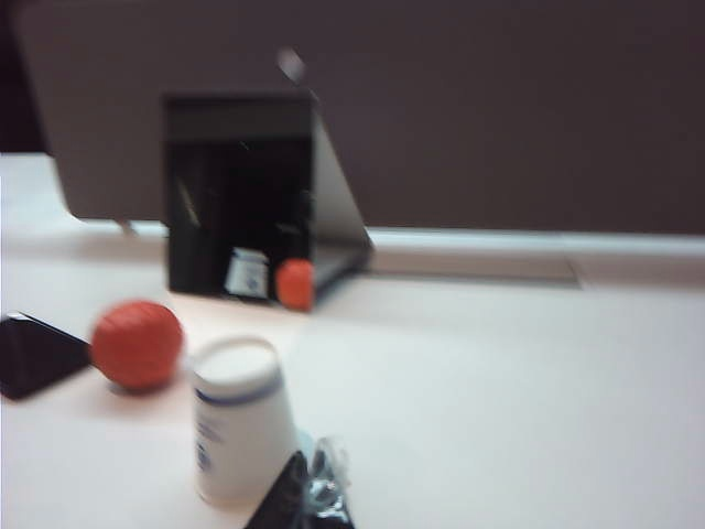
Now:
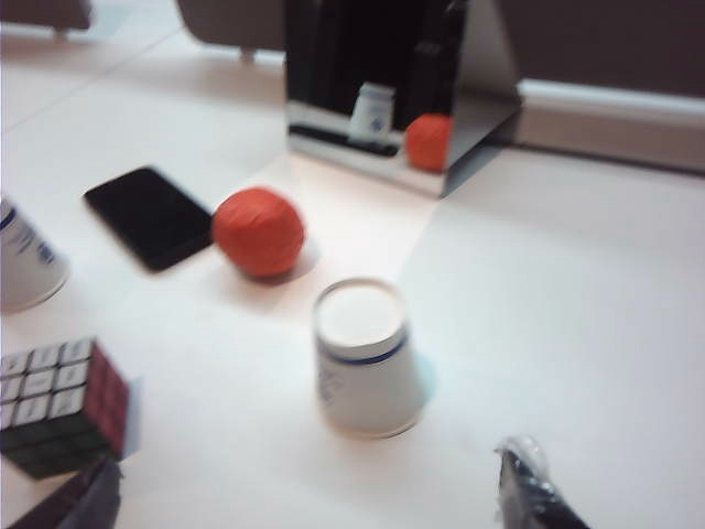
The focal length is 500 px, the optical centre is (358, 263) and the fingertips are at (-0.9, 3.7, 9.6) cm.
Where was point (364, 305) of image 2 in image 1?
[241, 356]
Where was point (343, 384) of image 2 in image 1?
[220, 436]
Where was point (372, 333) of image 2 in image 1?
[249, 372]
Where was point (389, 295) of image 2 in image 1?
[264, 348]
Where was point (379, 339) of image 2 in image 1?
[254, 375]
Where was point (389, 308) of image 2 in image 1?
[264, 355]
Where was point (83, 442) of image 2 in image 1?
out of view
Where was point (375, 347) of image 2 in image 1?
[250, 382]
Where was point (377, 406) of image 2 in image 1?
[255, 460]
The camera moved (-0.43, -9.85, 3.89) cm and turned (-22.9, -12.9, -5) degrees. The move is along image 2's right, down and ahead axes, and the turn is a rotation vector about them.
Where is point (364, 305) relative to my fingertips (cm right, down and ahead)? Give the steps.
Same point in image 1: (241, 356)
Lens distortion: small
With the camera's turn undone = (241, 356) rotated by (22.9, 12.9, 5) degrees = (358, 147)
Disparity in y = 147 - 305 = -158 px
Pixels from centre = 147 - 263 = -116 px
Depth = (focal length * move down - pixels from centre * move ahead) / disparity = (500 * (-9.85) - (-116) * 3.89) / (-158) = (-4925 - (-451.24)) / (-158) = -4473.76 / (-158) = 28.3 cm
Right of the camera = (x - centre x) * depth / focal length = (364 - 358) * 28.3 / 500 = 0.3 cm
Down from the camera = (y - centre y) * depth / focal length = (305 - 263) * 28.3 / 500 = 2.4 cm
Offset = (right, down, depth) - fingertips = (0.3, 2.4, 28.3) - (-0.9, 3.7, 9.6) = (1.2, -1.3, 18.7) cm
Would the fingertips close on that exact spot? no
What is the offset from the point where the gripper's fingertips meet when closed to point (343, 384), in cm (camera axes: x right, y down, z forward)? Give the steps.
Same point in image 1: (220, 436)
Lens distortion: small
With the camera's turn undone = (220, 436) rotated by (22.9, 12.9, 5) degrees = (336, 220)
Disparity in y = 220 - 384 = -164 px
Pixels from centre = 220 - 263 = -43 px
Depth = (focal length * move down - pixels from centre * move ahead) / disparity = (500 * (-9.85) - (-43) * 3.89) / (-164) = (-4925 - (-167.27)) / (-164) = -4757.73 / (-164) = 29.0 cm
Right of the camera = (x - centre x) * depth / focal length = (343 - 358) * 29.0 / 500 = -0.9 cm
Down from the camera = (y - centre y) * depth / focal length = (384 - 263) * 29.0 / 500 = 7.0 cm
Offset = (right, down, depth) - fingertips = (-0.9, 7.0, 29.0) - (-0.9, 3.7, 9.6) = (0.0, 3.3, 19.4) cm
Would the fingertips close on that exact spot? no
